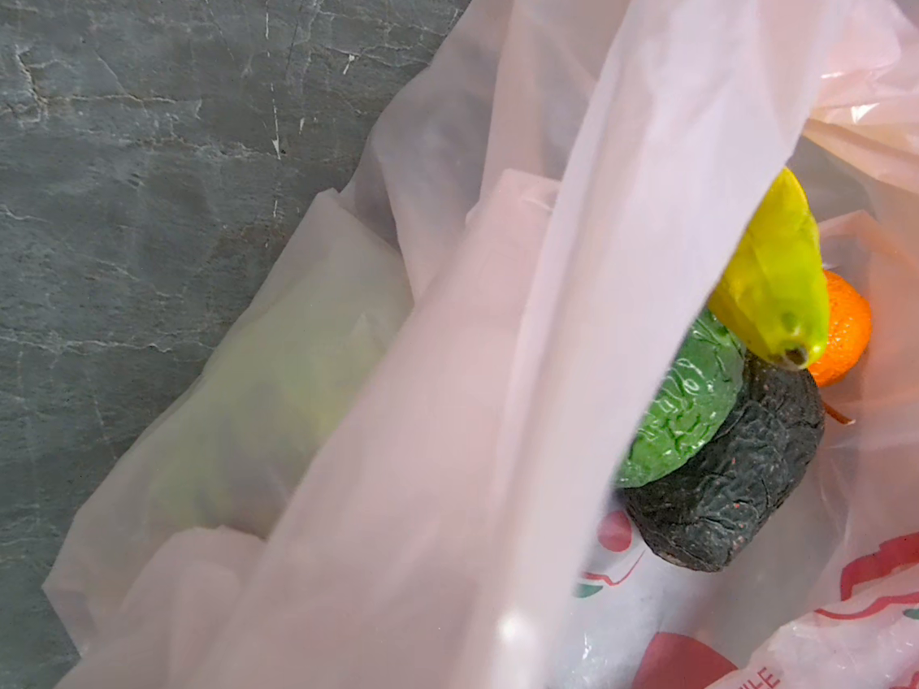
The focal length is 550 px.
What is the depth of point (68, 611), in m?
0.139
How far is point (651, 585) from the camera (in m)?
0.217
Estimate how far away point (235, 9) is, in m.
0.185
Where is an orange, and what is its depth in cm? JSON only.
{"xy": [851, 309], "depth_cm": 22.4}
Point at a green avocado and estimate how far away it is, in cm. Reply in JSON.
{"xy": [700, 386], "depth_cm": 15.9}
